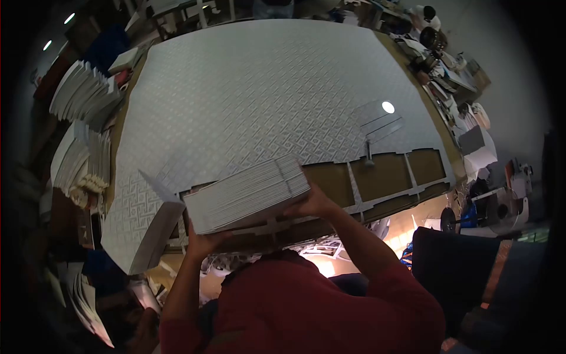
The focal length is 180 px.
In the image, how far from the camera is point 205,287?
1120 millimetres

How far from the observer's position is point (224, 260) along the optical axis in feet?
3.635

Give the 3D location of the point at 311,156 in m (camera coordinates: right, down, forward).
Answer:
(0.098, -0.049, 0.563)

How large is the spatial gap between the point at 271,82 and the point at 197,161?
0.410 meters

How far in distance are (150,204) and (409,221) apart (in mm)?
1978

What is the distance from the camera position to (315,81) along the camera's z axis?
2.183ft

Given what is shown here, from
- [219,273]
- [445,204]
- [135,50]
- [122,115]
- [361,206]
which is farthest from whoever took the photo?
[445,204]

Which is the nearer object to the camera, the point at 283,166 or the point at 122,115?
the point at 283,166

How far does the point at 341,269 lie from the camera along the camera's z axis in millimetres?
1268

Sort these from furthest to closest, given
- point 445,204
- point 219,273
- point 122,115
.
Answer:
1. point 445,204
2. point 219,273
3. point 122,115

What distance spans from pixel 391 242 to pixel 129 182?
1.856 metres

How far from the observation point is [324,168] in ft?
1.840

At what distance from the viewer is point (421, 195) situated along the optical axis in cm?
54.3

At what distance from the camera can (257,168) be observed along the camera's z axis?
1.280ft

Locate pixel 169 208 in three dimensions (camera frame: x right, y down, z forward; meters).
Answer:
(-0.283, 0.093, 0.392)

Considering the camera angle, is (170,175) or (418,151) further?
(418,151)

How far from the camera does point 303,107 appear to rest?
0.620 meters

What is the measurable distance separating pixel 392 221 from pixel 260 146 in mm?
1503

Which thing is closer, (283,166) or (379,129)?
(283,166)

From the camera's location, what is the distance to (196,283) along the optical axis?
13.86 inches

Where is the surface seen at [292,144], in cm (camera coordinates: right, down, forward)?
(3.9, -8.9, 57.3)

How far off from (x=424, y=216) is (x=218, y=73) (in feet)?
7.157

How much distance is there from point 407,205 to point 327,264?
3.180ft
